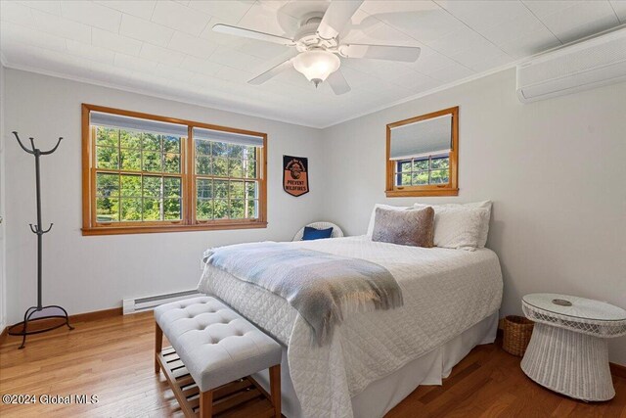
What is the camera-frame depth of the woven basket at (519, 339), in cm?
236.1
